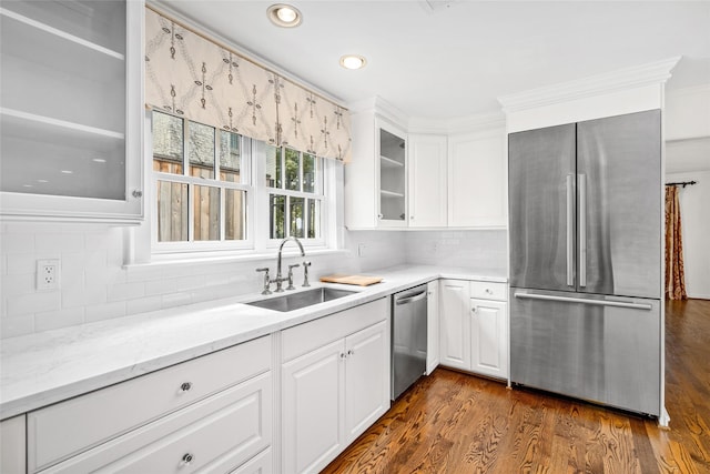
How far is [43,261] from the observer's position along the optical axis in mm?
1335

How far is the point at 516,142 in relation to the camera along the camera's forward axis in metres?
2.70

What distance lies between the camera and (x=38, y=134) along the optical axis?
1.08 m

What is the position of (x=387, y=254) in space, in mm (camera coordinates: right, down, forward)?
(356, 193, 3627)

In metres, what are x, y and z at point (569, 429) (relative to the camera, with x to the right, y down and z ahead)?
(1.42, 1.27, 2.21)

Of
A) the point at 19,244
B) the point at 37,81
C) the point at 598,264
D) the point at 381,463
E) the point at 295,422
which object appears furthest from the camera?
the point at 598,264

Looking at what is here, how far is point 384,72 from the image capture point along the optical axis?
233 centimetres

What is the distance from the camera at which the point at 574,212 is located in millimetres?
2445

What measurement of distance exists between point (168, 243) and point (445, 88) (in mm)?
2241

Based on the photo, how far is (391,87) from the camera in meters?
2.57

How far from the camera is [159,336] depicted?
1.27 m

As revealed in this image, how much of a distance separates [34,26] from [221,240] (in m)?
1.28

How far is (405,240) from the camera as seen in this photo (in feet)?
13.0

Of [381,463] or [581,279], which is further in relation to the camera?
[581,279]

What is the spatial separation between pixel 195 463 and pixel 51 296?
887mm

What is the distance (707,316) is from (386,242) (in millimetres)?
5210

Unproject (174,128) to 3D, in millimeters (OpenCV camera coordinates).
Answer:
(-1031, -622, 1905)

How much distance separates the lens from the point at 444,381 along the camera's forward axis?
291 centimetres

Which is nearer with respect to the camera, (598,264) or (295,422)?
(295,422)

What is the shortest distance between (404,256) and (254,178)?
7.23 ft

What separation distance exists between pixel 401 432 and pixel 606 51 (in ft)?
8.94

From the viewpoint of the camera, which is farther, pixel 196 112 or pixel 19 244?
pixel 196 112

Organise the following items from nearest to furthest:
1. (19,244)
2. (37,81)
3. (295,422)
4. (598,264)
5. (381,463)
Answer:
(37,81), (19,244), (295,422), (381,463), (598,264)
